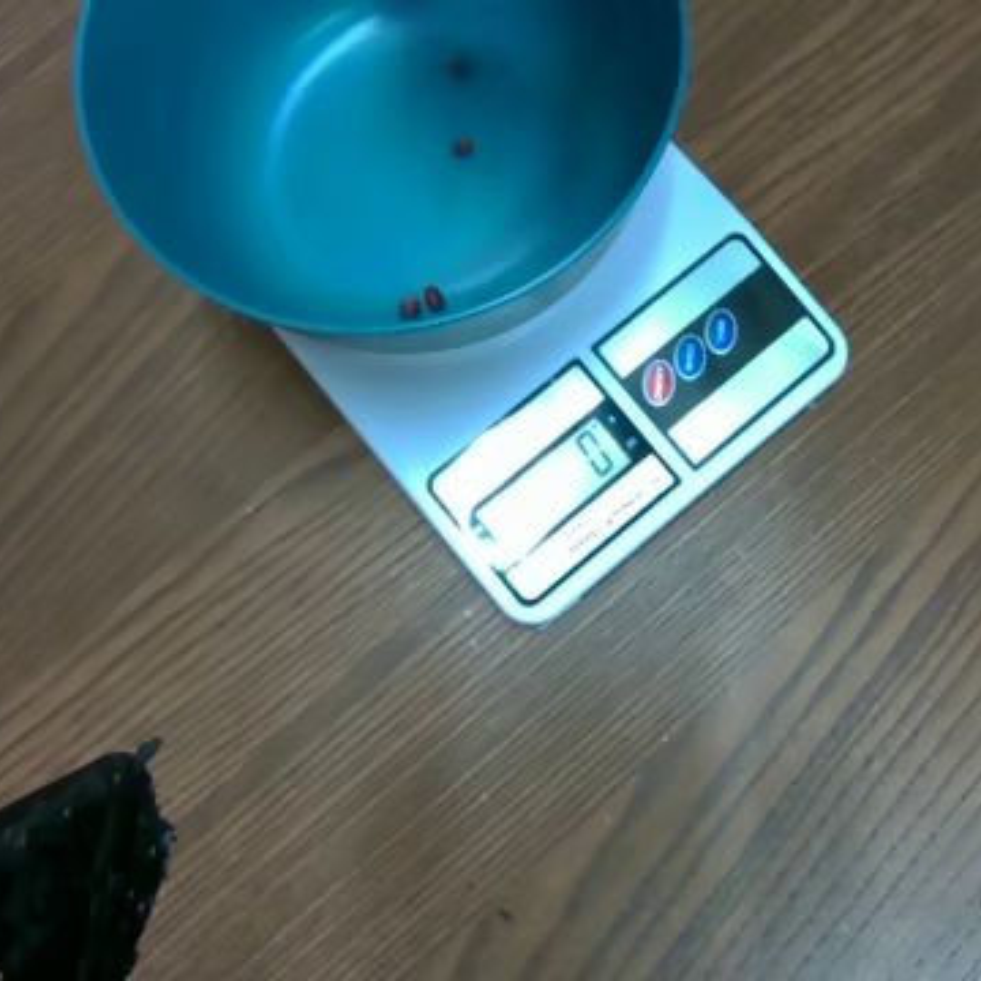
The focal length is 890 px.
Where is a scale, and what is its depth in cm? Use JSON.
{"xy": [551, 434], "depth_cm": 30.1}
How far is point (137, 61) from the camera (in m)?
0.256
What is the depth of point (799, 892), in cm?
29.0
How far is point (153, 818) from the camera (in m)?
0.096
